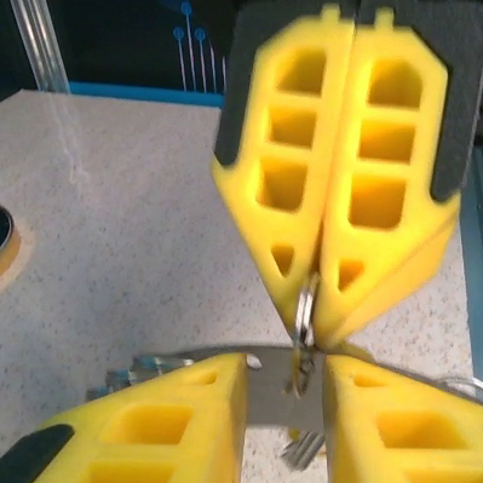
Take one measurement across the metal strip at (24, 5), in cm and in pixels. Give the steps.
Physical size: about 5.1 cm
Endpoints: (13, 9), (44, 0)
Apparent size = sqrt((44 - 13)^2 + (9 - 0)^2) = 32 px
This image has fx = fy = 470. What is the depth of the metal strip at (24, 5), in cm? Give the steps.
Distance = focal length * physical size / apparent size = 470 * 5.1 / 32 = 74.9 cm
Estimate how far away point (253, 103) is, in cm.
9.8
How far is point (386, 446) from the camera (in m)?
0.071
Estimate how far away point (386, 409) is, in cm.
7.0
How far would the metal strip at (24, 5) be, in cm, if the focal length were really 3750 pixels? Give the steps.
Distance = focal length * physical size / apparent size = 3750 * 5.1 / 32 = 597.7 cm
